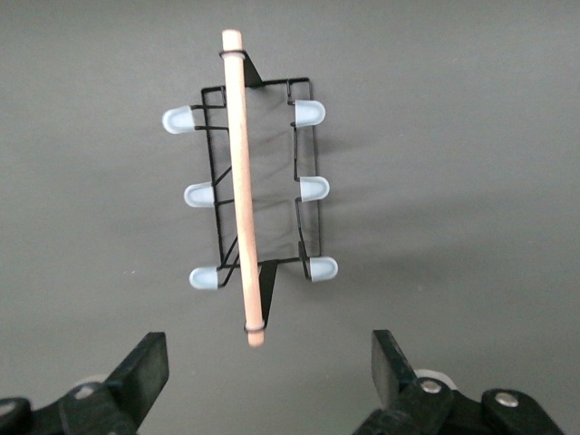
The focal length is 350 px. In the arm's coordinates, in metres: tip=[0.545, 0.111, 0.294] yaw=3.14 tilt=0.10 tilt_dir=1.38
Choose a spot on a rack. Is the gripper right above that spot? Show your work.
Rack: at (258, 185)
Spot straight below the gripper: (288, 227)
Error right in the picture: about -0.037 m
Error up in the picture: about 0.056 m
Picture right, in the arm's axes = (cos(yaw), sin(yaw)) = (cos(3.14), sin(3.14)) = (-1.000, 0.002)
Picture up, in the arm's axes = (-sin(yaw), cos(yaw)) = (-0.002, -1.000)
Move = error right * picture right + error up * picture up = -0.037 * (-1.000, 0.002) + 0.056 * (-0.002, -1.000) = (0.037, -0.056) m
Goal = tip + move = (0.545, 0.111) + (0.037, -0.056) = (0.582, 0.055) m
Distance to move = sqrt(0.037^2 + (-0.056)^2) = 0.067 m
Lined up (within 0.02 m)? 0.067 >= 0.02, so no
